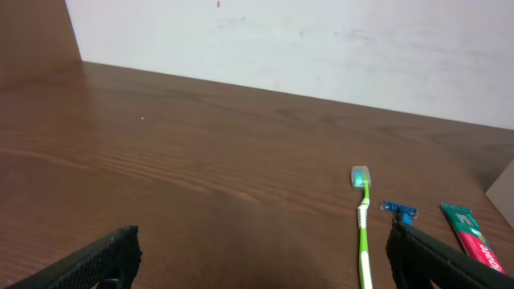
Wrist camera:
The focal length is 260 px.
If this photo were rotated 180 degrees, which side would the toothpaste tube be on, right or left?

Left.

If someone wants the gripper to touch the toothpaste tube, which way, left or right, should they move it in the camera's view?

Right.

